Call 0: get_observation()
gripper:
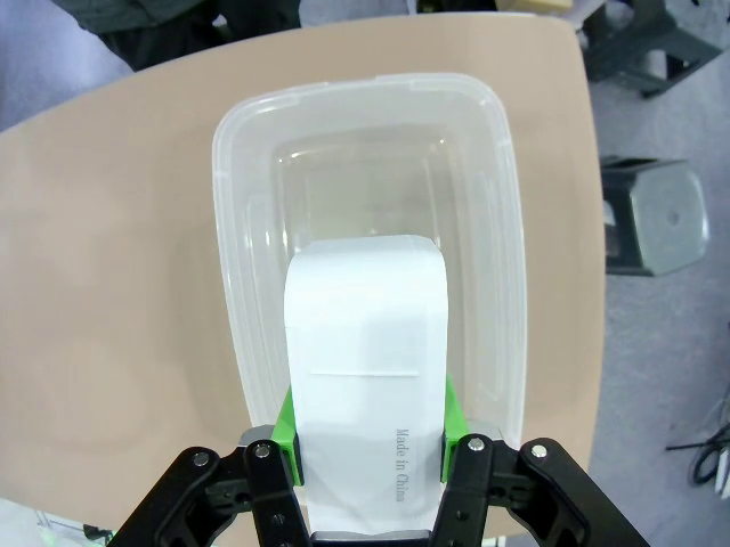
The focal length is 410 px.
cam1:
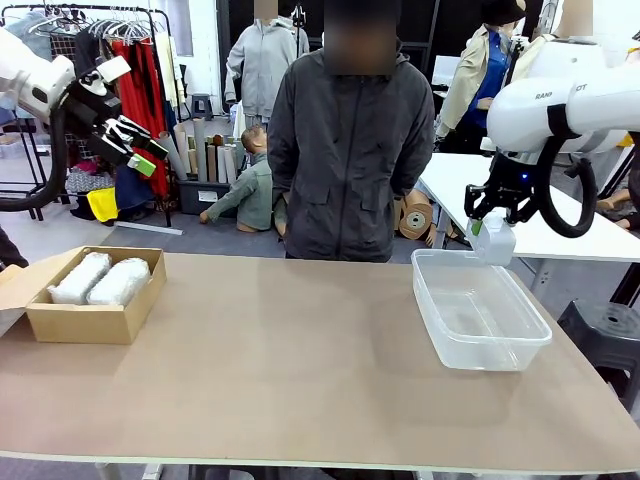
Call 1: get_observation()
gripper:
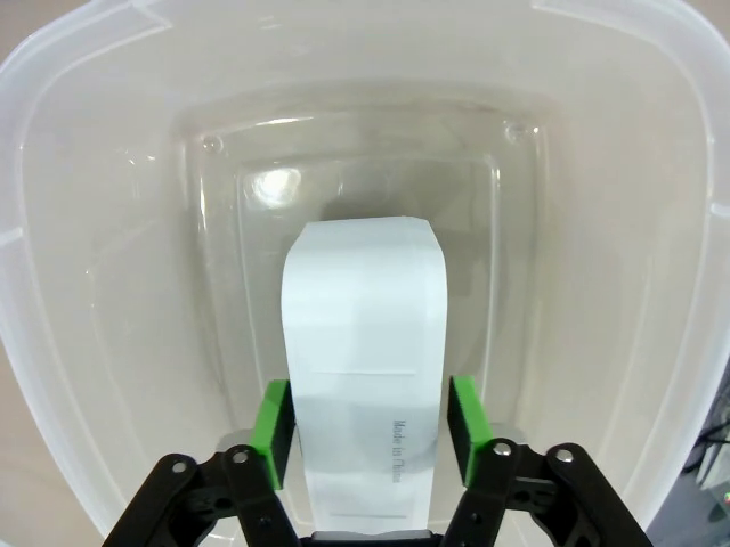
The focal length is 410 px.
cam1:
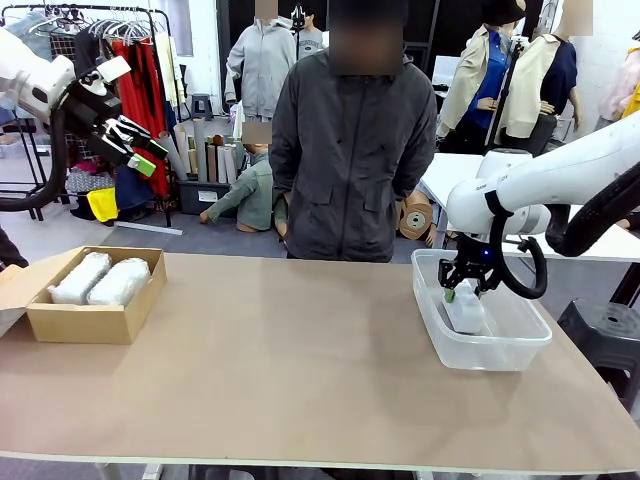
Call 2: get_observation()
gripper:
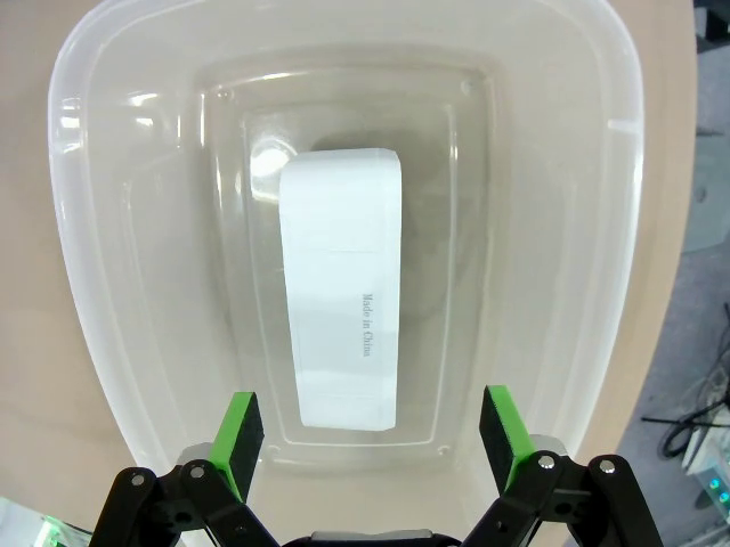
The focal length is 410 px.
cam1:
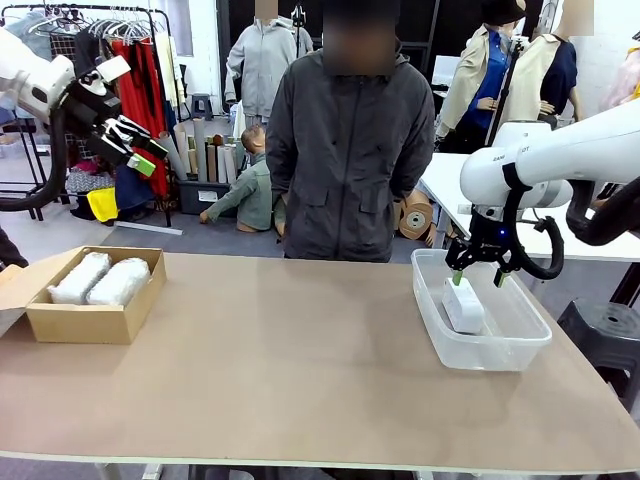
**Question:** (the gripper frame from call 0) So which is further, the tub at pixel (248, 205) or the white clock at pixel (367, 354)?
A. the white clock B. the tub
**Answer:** B.

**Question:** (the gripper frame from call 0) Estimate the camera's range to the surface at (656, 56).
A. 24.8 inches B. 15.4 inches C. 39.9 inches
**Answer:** C.

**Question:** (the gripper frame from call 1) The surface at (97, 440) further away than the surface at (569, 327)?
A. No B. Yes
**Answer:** A.

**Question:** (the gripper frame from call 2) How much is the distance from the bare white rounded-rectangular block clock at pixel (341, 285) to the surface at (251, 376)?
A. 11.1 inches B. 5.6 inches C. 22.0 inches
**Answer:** B.

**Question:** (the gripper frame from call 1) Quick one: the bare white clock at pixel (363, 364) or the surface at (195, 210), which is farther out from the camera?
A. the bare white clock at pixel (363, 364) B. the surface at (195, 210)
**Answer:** B.

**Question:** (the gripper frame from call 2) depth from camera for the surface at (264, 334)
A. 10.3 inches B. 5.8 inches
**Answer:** A.

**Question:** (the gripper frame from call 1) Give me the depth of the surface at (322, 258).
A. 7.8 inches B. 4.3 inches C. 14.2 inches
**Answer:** B.

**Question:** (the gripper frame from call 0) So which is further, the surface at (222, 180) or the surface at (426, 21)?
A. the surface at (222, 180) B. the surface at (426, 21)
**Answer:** B.

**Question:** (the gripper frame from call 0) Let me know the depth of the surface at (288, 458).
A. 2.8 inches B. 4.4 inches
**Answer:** B.

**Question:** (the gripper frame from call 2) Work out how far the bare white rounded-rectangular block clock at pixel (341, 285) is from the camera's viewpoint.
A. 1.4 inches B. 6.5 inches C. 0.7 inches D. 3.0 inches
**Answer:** B.

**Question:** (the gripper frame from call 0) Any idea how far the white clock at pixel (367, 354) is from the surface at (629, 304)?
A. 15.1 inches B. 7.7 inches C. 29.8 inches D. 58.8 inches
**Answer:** D.

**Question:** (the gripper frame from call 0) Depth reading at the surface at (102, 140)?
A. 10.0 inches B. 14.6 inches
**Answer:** B.

